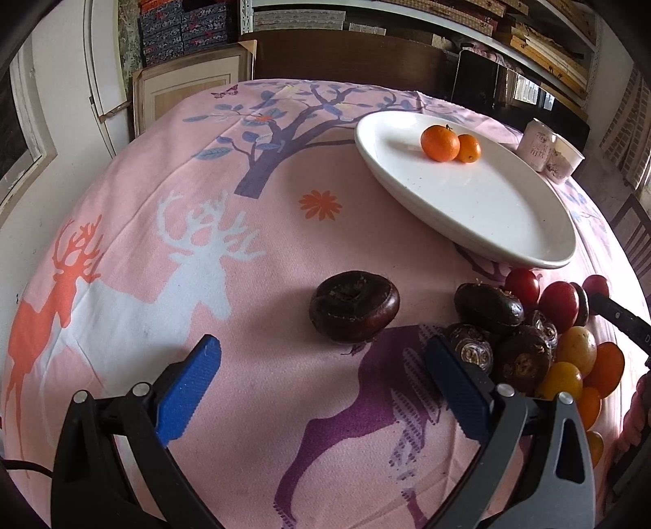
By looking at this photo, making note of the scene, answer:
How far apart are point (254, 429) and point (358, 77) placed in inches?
46.35

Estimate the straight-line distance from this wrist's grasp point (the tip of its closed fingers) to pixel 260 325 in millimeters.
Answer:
34

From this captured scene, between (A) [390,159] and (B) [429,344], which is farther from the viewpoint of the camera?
(A) [390,159]

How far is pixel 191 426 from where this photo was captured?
0.094 meters

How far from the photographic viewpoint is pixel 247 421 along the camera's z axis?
101mm

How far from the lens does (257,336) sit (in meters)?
0.128

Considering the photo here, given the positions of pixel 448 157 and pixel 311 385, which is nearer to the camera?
pixel 311 385

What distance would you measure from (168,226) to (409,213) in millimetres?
190

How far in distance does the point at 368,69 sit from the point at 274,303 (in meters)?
1.118

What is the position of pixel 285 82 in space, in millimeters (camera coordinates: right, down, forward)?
(-74, -374, 401)

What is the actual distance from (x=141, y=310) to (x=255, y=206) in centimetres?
11.3

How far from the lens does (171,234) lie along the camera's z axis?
0.159m

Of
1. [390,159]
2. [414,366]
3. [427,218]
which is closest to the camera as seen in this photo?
[414,366]

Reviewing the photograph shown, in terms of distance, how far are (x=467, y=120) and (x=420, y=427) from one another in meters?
0.534

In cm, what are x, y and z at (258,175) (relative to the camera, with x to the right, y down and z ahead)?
(-5.8, -8.3, 20.9)

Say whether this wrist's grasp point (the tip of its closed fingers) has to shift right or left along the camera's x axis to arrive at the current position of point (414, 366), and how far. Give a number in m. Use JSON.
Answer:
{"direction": "right", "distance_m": 0.050}

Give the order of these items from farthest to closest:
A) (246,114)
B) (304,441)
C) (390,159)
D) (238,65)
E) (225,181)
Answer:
1. (238,65)
2. (246,114)
3. (390,159)
4. (225,181)
5. (304,441)

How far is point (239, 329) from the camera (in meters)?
0.129

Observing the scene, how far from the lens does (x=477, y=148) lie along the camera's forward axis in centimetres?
23.0

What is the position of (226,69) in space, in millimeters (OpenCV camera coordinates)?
(-410, -842, 758)

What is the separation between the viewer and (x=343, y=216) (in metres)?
0.184

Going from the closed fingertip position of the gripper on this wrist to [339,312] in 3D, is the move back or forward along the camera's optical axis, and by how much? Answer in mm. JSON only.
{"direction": "back", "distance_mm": 18}

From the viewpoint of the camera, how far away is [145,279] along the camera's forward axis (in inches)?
5.37

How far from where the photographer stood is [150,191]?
18.5 centimetres

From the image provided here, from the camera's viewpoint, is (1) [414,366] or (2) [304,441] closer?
(2) [304,441]

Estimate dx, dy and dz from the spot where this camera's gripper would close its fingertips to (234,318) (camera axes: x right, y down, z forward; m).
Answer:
(-0.049, -0.007, 0.002)

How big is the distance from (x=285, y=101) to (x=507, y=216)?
14.00 inches
